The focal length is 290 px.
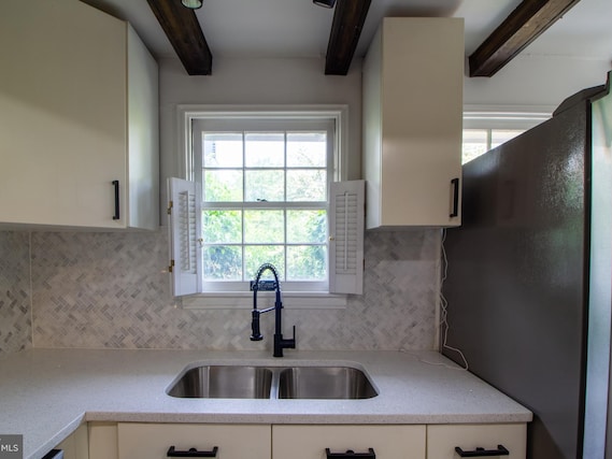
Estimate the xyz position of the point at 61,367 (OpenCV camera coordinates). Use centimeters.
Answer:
(-112, 63, 126)

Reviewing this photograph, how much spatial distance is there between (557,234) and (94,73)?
5.84 feet

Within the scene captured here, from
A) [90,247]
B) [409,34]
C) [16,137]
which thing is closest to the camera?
[16,137]

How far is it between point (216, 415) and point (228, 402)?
0.26 ft

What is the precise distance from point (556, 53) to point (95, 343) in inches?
115

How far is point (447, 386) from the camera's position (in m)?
1.18

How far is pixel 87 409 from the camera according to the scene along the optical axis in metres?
0.94

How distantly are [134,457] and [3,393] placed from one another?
0.57 metres

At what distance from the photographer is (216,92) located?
1554 millimetres

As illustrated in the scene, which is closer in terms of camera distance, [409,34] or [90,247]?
[409,34]

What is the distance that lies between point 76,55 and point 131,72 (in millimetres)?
194

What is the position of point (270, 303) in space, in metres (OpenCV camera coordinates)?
(-0.20, 0.40, 1.56)

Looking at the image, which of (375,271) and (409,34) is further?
(375,271)

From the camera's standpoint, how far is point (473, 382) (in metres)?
1.22

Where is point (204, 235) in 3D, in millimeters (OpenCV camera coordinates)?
(-587, 37, 1628)

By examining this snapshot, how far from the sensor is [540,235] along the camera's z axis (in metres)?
0.98

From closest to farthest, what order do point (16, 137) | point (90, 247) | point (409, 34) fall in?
point (16, 137) < point (409, 34) < point (90, 247)

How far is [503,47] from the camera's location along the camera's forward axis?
1.37m

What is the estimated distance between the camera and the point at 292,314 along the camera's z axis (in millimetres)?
1561

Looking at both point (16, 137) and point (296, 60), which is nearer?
point (16, 137)

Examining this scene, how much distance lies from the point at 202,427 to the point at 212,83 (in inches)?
62.9

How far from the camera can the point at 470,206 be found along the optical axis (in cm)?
135

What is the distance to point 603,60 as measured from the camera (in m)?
1.63
